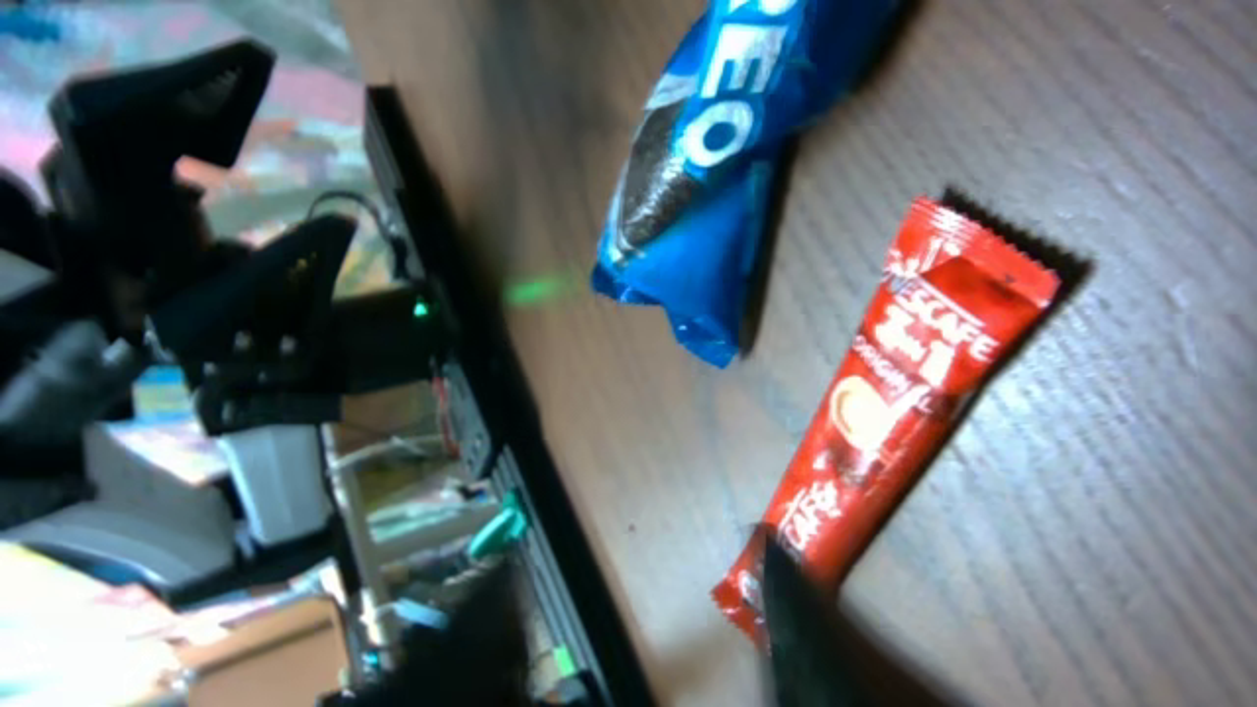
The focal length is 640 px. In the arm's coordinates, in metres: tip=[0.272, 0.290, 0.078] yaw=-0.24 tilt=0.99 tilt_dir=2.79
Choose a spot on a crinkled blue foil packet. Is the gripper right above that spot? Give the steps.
Crinkled blue foil packet: at (770, 59)
Going straight down, the gripper lands at: (962, 435)
Error right in the picture ≈ -0.038 m
Error up in the picture ≈ 0.078 m
Picture right, in the arm's axes = (cos(yaw), sin(yaw)) = (cos(-0.24), sin(-0.24)) = (0.971, -0.238)
Picture up, in the arm's axes = (-sin(yaw), cos(yaw)) = (0.238, 0.971)
Move = error right × picture right + error up × picture up = -0.038 × (0.971, -0.238) + 0.078 × (0.238, 0.971) = (-0.018, 0.085) m
New position = tip + move = (0.272, 0.290) + (-0.018, 0.085) = (0.254, 0.375) m
Length of the move = √((-0.018)² + 0.085²) = 0.087 m
Lined up (within 0.02 m)? 0.087 ≥ 0.02, so no
